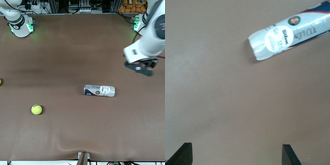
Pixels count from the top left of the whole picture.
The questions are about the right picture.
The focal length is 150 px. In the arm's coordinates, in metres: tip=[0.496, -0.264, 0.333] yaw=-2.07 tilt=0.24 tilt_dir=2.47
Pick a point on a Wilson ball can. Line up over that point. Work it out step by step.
Wilson ball can: pixel (293, 32)
Spot straight below the gripper: (248, 80)
Error right in the image ≈ 0.113 m
Error up in the image ≈ 0.136 m
Image right, in the arm's axes = (cos(yaw), sin(yaw)) = (cos(-2.07), sin(-2.07)) = (-0.479, -0.878)
Image up, in the arm's axes = (-sin(yaw), cos(yaw)) = (0.878, -0.479)
Move = error right × image right + error up × image up = 0.113 × (-0.479, -0.878) + 0.136 × (0.878, -0.479) = (0.065, -0.164) m
New position = tip + move = (0.496, -0.264) + (0.065, -0.164) = (0.561, -0.428) m
Length of the move = √(0.065² + (-0.164)²) = 0.176 m
Lined up before moving (within 0.02 m)? 0.176 ≥ 0.02, so no
